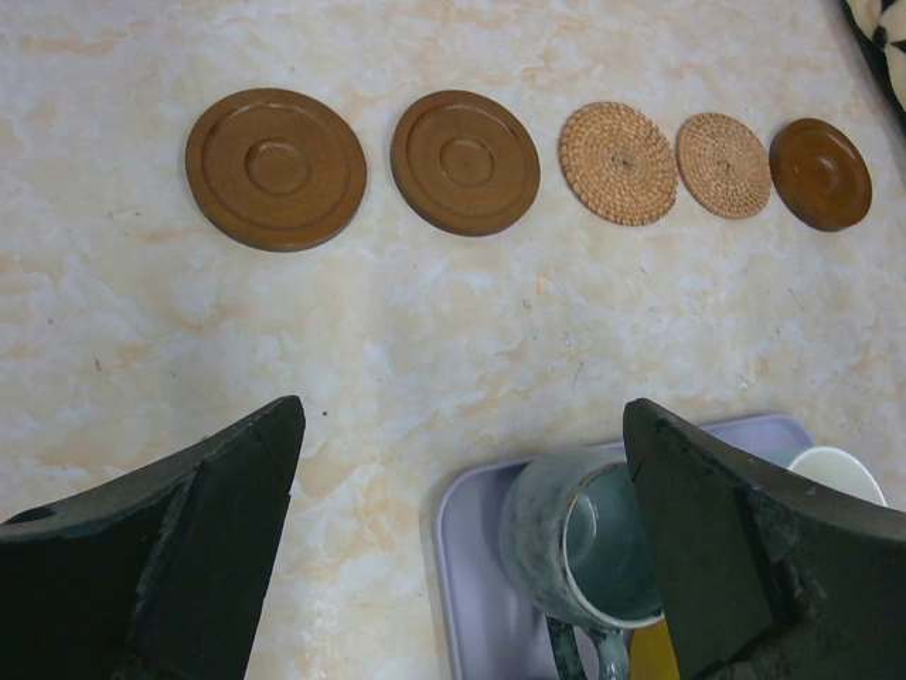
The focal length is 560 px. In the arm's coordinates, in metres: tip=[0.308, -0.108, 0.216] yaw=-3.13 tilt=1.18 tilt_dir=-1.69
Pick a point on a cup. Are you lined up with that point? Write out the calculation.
Cup: pixel (555, 548)
Going straight down, the gripper lands at: (373, 464)
Gap right in the image ≈ 0.079 m
Gap up in the image ≈ -0.044 m
Image right, in the arm's axes = (cos(yaw), sin(yaw)) = (cos(-3.13), sin(-3.13)) = (-1.000, -0.012)
Image up, in the arm's axes = (-sin(yaw), cos(yaw)) = (0.012, -1.000)
Move = gap right × image right + gap up × image up = 0.079 × (-1.000, -0.012) + (-0.044) × (0.012, -1.000) = (-0.080, 0.043) m
Target = tip + move = (0.308, -0.108) + (-0.080, 0.043) = (0.228, -0.065) m
Length of the move = √((-0.080)² + 0.043²) = 0.091 m
Lined up (within 0.02 m)? 0.091 ≥ 0.02, so no
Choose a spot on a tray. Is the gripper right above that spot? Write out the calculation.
Tray: pixel (496, 629)
Going straight down, the gripper lands at: (373, 464)
Gap right in the image ≈ 0.078 m
Gap up in the image ≈ -0.096 m
Image right, in the arm's axes = (cos(yaw), sin(yaw)) = (cos(-3.13), sin(-3.13)) = (-1.000, -0.012)
Image up, in the arm's axes = (-sin(yaw), cos(yaw)) = (0.012, -1.000)
Move = gap right × image right + gap up × image up = 0.078 × (-1.000, -0.012) + (-0.096) × (0.012, -1.000) = (-0.079, 0.095) m
Target = tip + move = (0.308, -0.108) + (-0.079, 0.095) = (0.229, -0.013) m
Length of the move = √((-0.079)² + 0.095²) = 0.124 m
Lined up (within 0.02 m)? 0.124 ≥ 0.02, so no
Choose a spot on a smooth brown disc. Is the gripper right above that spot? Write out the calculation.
Smooth brown disc: pixel (275, 163)
Going straight down, the gripper lands at: (373, 464)
Gap right in the image ≈ -0.073 m
Gap up in the image ≈ 0.185 m
Image right, in the arm's axes = (cos(yaw), sin(yaw)) = (cos(-3.13), sin(-3.13)) = (-1.000, -0.012)
Image up, in the arm's axes = (-sin(yaw), cos(yaw)) = (0.012, -1.000)
Move = gap right × image right + gap up × image up = -0.073 × (-1.000, -0.012) + 0.185 × (0.012, -1.000) = (0.075, -0.184) m
Target = tip + move = (0.308, -0.108) + (0.075, -0.184) = (0.383, -0.292) m
Length of the move = √(0.075² + (-0.184)²) = 0.199 m
Lined up (within 0.02 m)? 0.199 ≥ 0.02, so no
